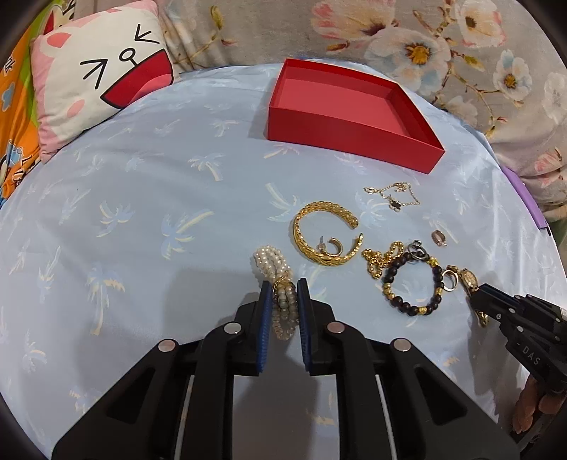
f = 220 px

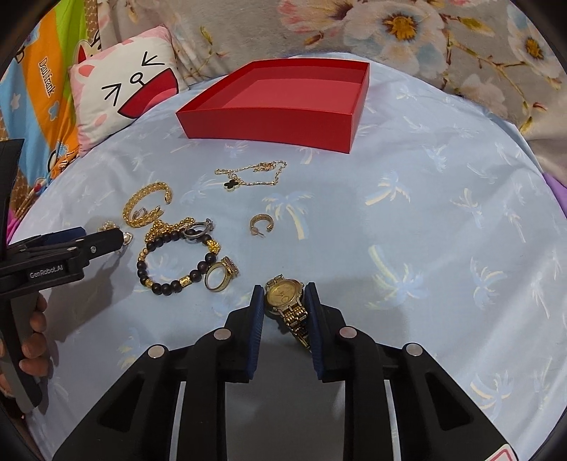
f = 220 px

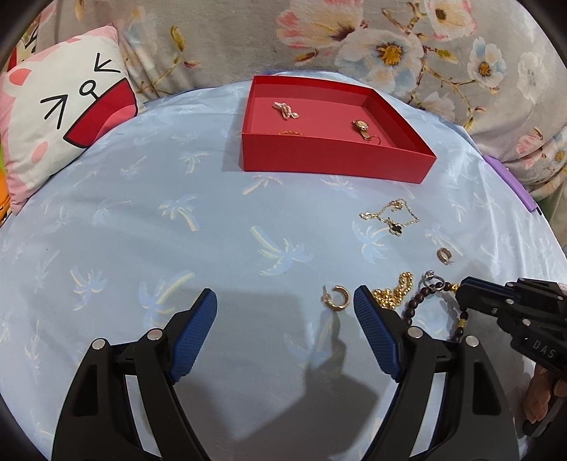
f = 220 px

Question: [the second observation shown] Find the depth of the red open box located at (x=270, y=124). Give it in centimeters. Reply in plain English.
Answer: From the lens, the red open box located at (x=270, y=124) is about 22.0 centimeters away.

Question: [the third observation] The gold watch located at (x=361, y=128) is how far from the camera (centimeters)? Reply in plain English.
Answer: The photo places the gold watch located at (x=361, y=128) at a depth of 30.5 centimeters.

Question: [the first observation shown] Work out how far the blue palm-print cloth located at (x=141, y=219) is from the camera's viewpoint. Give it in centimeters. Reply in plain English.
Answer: Relative to the camera, the blue palm-print cloth located at (x=141, y=219) sits at a depth of 16.1 centimeters.

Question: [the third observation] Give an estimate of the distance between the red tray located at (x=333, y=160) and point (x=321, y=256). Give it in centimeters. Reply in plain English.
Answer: A string stretched from the red tray located at (x=333, y=160) to point (x=321, y=256) would measure 11.7 centimeters.

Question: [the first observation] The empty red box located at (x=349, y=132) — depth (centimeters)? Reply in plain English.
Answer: The z-distance from the camera to the empty red box located at (x=349, y=132) is 23.1 centimeters.

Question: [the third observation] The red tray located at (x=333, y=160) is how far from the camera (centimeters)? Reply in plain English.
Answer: Measured from the camera, the red tray located at (x=333, y=160) is 22.4 centimeters away.

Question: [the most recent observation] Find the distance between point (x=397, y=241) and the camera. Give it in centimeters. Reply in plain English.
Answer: Point (x=397, y=241) has a depth from the camera of 18.0 centimeters.

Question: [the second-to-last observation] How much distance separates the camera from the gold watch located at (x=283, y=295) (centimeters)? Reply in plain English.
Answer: From the lens, the gold watch located at (x=283, y=295) is about 11.1 centimeters away.

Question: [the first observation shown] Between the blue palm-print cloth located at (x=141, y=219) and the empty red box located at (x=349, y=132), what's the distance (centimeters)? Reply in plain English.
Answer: Taking depth into account, the blue palm-print cloth located at (x=141, y=219) and the empty red box located at (x=349, y=132) are 23.8 centimeters apart.

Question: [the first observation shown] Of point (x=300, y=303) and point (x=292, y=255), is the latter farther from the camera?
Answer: yep

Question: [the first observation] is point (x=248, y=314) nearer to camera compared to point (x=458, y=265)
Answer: yep

